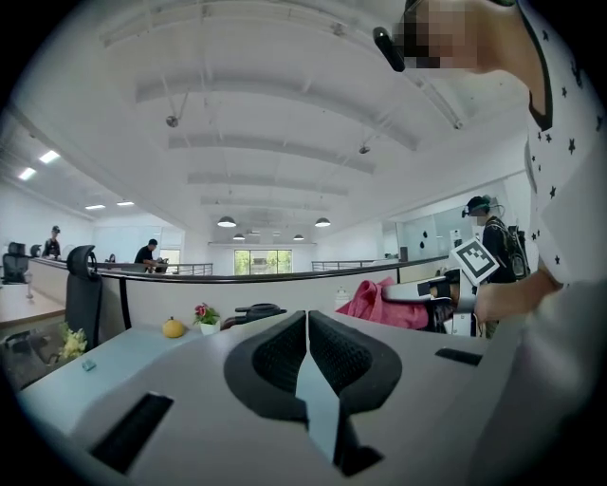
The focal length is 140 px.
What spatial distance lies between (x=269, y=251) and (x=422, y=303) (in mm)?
6258

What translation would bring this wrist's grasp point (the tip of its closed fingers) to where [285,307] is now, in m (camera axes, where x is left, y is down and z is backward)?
(0.104, 0.293, -0.594)

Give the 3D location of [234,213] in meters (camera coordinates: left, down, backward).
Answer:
(3.022, -1.222, -5.886)

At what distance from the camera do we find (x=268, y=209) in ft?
20.100

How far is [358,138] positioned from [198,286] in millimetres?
3783

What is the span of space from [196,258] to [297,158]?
5118 mm

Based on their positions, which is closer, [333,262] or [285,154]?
[285,154]

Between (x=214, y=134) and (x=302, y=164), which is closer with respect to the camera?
(x=214, y=134)

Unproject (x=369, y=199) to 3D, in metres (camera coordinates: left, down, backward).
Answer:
(-2.180, -1.361, -4.402)

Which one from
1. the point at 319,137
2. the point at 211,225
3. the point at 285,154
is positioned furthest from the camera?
the point at 211,225

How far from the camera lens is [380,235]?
4.331 meters

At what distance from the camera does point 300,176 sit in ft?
14.008

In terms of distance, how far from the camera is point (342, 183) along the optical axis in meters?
4.708

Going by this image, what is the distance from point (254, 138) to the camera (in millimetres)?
2699

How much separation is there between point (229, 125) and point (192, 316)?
3.310 m

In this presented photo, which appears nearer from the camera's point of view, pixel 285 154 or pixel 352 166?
pixel 285 154

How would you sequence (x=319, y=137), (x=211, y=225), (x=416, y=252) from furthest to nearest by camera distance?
(x=211, y=225)
(x=416, y=252)
(x=319, y=137)

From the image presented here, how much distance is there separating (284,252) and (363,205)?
12.424 feet

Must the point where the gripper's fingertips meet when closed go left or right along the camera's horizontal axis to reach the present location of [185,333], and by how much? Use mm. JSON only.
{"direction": "left", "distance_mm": 559}

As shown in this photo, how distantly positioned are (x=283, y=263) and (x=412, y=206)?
203.02 inches

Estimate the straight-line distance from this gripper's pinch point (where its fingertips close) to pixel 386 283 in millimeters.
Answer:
178

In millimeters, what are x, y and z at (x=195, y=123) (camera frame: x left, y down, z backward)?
(2120, -2308, -1938)

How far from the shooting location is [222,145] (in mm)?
2609

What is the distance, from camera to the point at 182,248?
389.6 cm

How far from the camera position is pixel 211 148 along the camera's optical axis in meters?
2.712

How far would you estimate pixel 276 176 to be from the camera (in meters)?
4.206

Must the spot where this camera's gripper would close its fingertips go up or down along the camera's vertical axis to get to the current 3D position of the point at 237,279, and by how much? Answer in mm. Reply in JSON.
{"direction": "down", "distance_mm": 139}
